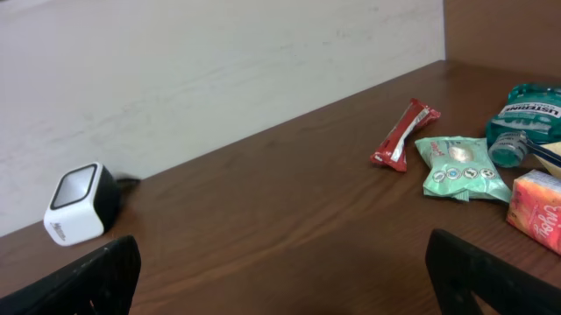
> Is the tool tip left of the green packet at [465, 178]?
yep
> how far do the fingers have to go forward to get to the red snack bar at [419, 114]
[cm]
33.9
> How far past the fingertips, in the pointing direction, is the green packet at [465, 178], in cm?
18.4
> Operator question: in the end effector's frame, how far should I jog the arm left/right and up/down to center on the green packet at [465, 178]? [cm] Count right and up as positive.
[19.1, -7.1]
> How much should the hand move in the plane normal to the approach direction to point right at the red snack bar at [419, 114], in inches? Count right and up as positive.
[8.2, -1.8]
